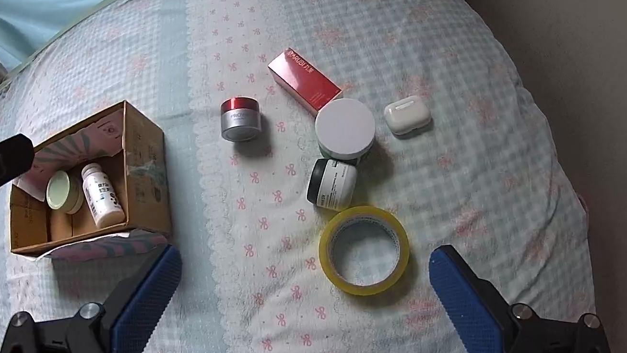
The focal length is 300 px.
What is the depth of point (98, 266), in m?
0.37
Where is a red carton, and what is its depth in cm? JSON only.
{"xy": [293, 72], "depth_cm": 37.4}
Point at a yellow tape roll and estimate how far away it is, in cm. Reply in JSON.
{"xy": [354, 215], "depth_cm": 31.1}
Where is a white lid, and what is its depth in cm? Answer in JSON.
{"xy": [344, 122], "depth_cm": 32.6}
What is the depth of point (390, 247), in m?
0.32
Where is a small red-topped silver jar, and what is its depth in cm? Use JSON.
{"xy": [240, 114], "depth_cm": 35.8}
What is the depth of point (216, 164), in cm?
39.4
